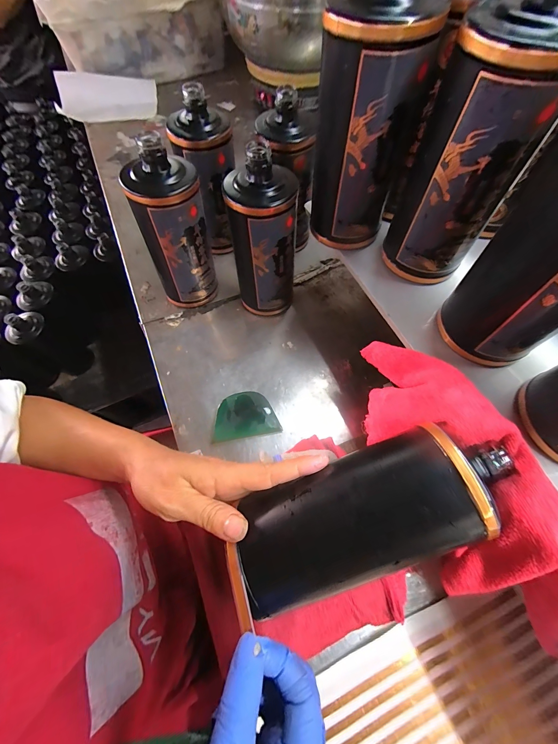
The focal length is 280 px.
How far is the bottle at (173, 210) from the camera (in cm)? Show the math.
Opposite edges: (139, 136), (209, 302)
True span ≈ 22.6 cm
Apparent span = sqrt((209 - 139)^2 + (302 - 136)^2) = 180 px
Depth = focal length * true span / apparent span = 280 * 22.6 / 180 = 35.2 cm
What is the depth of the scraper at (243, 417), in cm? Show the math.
Opposite edges: (212, 440), (282, 428)
True span ≈ 8.7 cm
Apparent span = sqrt((282 - 212)^2 + (440 - 428)^2) = 71 px
Depth = focal length * true span / apparent span = 280 * 8.7 / 71 = 34.3 cm
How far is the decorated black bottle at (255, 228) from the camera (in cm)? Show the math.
Opposite edges: (263, 143), (254, 314)
True span ≈ 21.2 cm
Apparent span = sqrt((263 - 254)^2 + (314 - 143)^2) = 171 px
Depth = focal length * true span / apparent span = 280 * 21.2 / 171 = 34.7 cm
